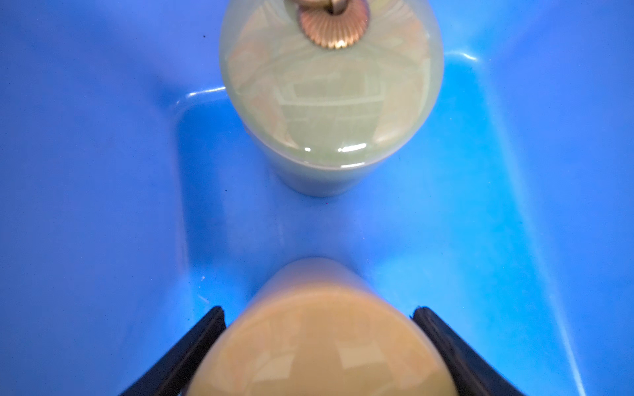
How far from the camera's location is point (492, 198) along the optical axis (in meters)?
0.163

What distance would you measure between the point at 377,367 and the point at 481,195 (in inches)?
5.99

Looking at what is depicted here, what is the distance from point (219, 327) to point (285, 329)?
47 millimetres

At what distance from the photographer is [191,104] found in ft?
0.523

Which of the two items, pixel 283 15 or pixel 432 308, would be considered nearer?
pixel 283 15

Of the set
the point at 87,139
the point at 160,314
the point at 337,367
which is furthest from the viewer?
the point at 160,314

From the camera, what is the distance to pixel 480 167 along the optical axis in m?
0.166

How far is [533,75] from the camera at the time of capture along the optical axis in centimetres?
14.6

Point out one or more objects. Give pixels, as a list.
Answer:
- pale yellow-green tea canister (319,342)

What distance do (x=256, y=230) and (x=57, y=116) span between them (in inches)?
4.08

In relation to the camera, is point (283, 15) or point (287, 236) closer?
point (283, 15)

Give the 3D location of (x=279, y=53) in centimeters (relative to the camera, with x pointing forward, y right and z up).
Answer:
(6.9, -1.2, 4.1)

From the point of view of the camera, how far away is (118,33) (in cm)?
11.4

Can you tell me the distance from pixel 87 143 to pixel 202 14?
0.082m

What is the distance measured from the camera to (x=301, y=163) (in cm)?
7.7

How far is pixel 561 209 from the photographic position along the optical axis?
0.143m

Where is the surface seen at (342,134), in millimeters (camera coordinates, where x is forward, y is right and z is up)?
(72, 8, 18)

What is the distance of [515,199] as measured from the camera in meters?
0.163
